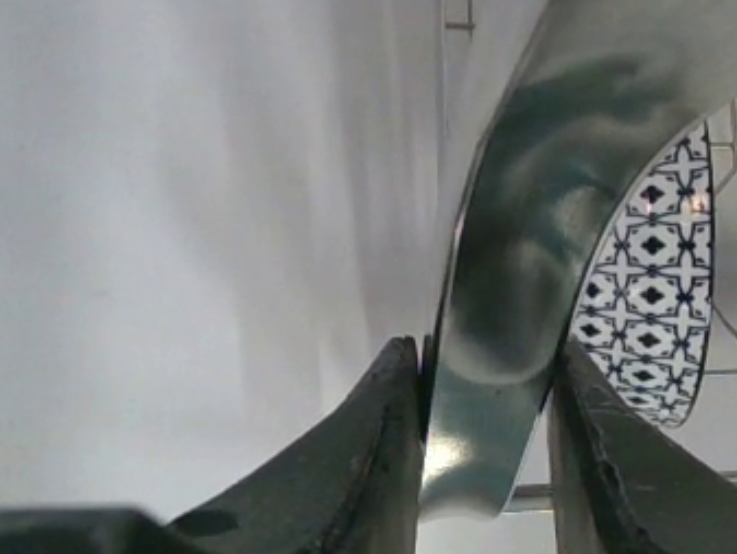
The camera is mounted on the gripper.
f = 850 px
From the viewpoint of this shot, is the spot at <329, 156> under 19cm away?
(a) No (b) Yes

a

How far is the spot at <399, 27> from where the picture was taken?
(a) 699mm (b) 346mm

b

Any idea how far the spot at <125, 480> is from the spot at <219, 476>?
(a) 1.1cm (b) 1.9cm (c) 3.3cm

c

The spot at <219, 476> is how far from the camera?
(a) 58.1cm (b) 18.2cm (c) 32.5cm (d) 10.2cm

c

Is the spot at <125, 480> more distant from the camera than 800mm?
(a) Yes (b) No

b

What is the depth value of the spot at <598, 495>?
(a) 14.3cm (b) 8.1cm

b

